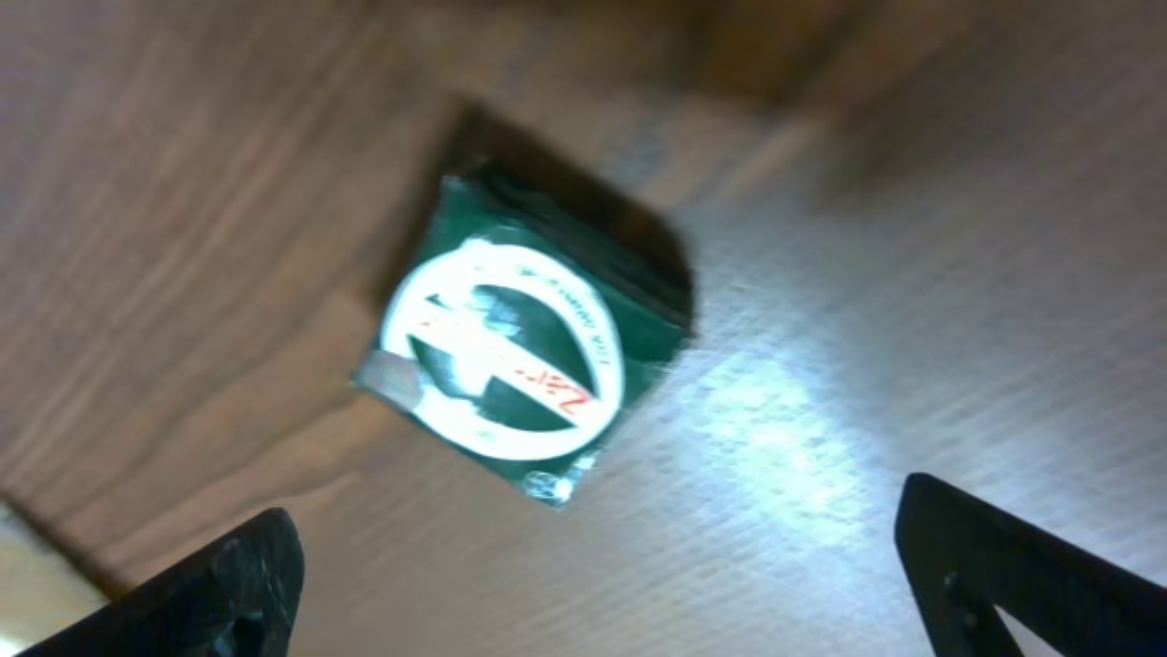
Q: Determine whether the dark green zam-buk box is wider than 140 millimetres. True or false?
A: false
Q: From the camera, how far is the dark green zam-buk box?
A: around 133 millimetres
